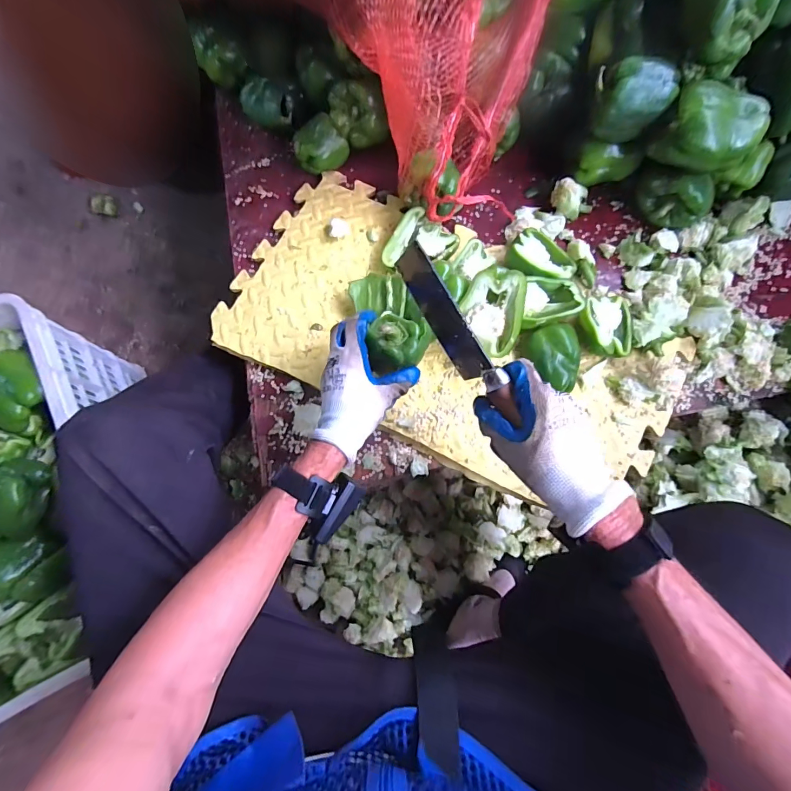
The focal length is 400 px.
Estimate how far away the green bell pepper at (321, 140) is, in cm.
59.2
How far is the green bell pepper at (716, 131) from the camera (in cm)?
47.8
